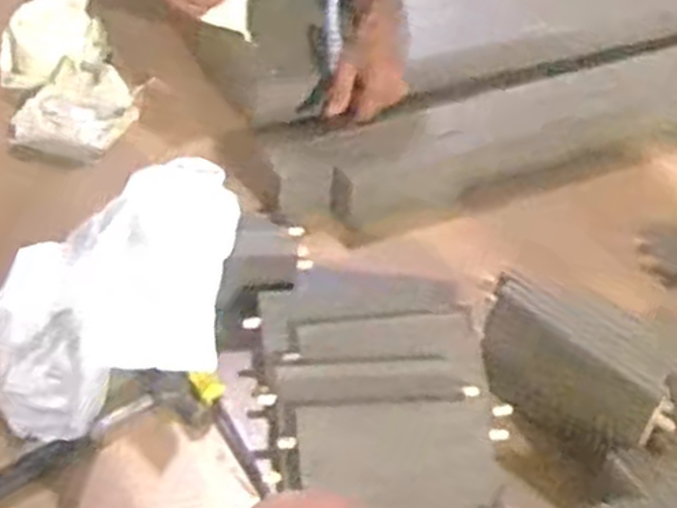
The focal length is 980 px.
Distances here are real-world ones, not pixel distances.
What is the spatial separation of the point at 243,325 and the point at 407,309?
0.152 metres

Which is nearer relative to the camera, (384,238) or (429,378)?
(429,378)

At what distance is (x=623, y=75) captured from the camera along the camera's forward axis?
3.696 feet

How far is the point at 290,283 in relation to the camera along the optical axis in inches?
34.74

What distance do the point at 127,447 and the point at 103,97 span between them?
1.599ft

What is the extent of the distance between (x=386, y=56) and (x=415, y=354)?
0.397m

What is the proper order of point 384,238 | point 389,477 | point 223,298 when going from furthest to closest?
point 384,238 > point 223,298 > point 389,477

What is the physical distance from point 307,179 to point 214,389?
27.3 centimetres

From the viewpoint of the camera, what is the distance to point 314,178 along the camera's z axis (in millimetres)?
998

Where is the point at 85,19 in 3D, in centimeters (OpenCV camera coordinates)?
(-29.7, -27.4, 115.3)

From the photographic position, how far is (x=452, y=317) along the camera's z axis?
35.16 inches

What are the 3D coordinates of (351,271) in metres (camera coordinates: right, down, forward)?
(0.012, 0.016, 0.929)

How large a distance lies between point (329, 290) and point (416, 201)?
0.208 meters

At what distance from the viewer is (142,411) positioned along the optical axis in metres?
0.794

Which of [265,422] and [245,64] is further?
[245,64]

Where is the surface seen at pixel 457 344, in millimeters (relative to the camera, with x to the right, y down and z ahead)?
(105, 80, 866)

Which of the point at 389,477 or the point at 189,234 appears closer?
the point at 389,477

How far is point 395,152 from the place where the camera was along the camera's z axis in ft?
3.369

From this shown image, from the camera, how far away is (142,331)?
82.0cm

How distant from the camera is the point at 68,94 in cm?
110.0

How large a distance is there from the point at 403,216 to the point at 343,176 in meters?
0.090

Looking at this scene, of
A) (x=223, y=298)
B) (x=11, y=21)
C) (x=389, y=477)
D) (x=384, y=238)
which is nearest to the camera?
(x=389, y=477)

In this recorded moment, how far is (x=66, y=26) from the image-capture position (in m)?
1.129
